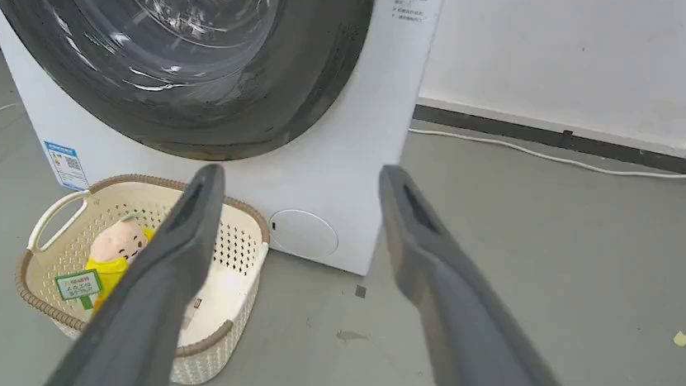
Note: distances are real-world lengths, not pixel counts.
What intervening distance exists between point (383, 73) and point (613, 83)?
0.731m

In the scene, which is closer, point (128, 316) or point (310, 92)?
point (128, 316)

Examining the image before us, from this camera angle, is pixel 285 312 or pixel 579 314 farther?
pixel 579 314

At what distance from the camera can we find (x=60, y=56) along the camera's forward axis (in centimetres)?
46.2

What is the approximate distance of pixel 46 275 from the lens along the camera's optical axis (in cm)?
49.6

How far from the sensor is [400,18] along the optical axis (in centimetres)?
38.5

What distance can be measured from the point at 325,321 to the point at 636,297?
53.5 cm

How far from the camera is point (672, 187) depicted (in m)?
0.977

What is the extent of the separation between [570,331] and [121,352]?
76.5cm

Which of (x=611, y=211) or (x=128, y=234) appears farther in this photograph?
(x=611, y=211)

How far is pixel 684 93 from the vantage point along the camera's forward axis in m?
0.897

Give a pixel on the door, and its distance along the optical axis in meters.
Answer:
(335, 25), 0.362 meters

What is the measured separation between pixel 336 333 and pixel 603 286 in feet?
1.564

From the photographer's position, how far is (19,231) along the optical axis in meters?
0.671

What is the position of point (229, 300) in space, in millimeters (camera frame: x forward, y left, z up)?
(633, 180, -168)

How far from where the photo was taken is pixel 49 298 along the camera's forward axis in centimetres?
48.5

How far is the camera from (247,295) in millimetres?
471

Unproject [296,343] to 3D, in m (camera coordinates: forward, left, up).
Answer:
(0.614, 0.071, -0.220)
